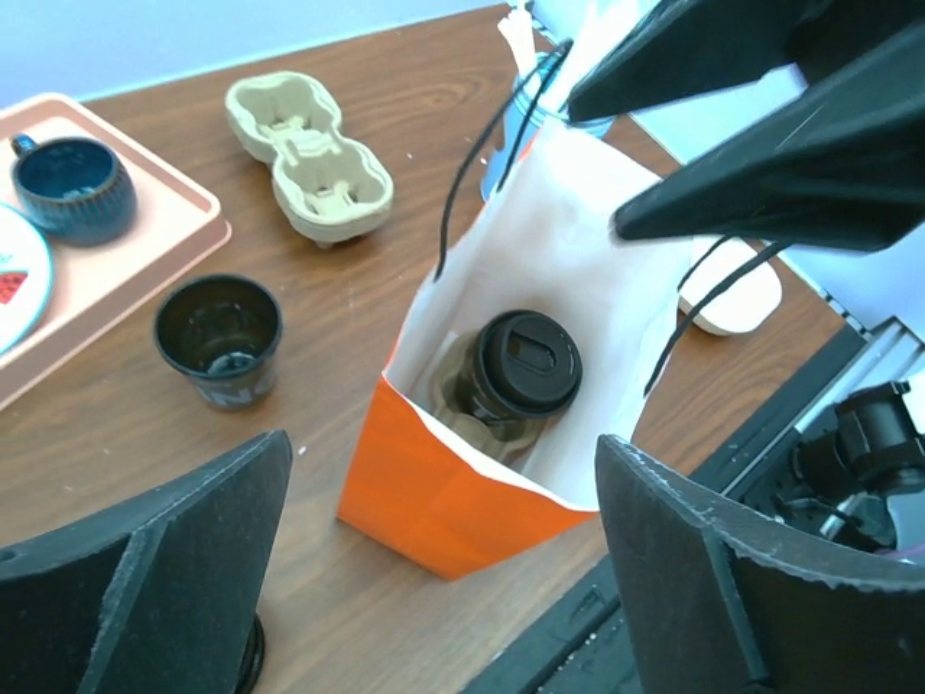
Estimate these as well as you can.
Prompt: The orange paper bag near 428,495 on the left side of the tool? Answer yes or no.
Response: Yes

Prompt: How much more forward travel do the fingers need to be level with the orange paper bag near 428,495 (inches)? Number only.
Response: 2.7

